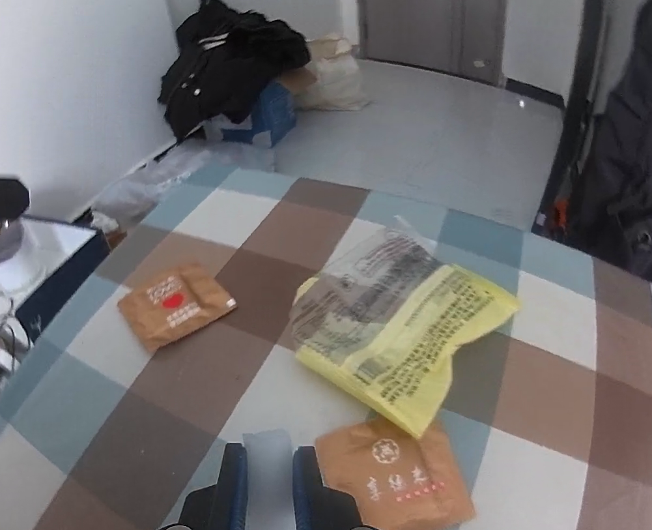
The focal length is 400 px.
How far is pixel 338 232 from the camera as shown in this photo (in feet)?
0.968

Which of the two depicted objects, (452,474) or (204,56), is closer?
(452,474)

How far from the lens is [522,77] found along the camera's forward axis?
77.05 inches

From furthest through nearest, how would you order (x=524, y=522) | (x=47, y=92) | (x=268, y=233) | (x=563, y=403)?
(x=47, y=92), (x=268, y=233), (x=563, y=403), (x=524, y=522)

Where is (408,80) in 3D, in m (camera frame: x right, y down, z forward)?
(0.457, -1.005, 1.979)

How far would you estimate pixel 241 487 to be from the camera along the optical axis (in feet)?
0.291

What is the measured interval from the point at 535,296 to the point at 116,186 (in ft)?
3.247

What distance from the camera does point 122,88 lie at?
39.46 inches

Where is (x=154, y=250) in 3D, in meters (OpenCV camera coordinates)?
(-0.130, -0.015, 0.289)

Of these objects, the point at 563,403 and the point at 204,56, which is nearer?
the point at 563,403

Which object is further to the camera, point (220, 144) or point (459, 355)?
point (220, 144)

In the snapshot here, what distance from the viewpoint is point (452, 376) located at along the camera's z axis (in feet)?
0.682

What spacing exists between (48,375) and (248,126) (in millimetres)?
1224

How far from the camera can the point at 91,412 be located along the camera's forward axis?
18.9 centimetres

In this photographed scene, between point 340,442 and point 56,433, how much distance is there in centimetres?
16.3

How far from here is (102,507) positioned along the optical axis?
5.91 inches

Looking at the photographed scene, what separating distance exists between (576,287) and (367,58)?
2.461 meters

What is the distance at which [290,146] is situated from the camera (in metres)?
1.352

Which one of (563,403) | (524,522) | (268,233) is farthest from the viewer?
(268,233)

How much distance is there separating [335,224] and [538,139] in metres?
1.613

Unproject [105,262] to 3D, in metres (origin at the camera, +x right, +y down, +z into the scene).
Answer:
(-0.170, -0.008, 0.282)

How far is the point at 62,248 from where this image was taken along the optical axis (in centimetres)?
80.0

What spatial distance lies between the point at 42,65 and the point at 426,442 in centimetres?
111.7
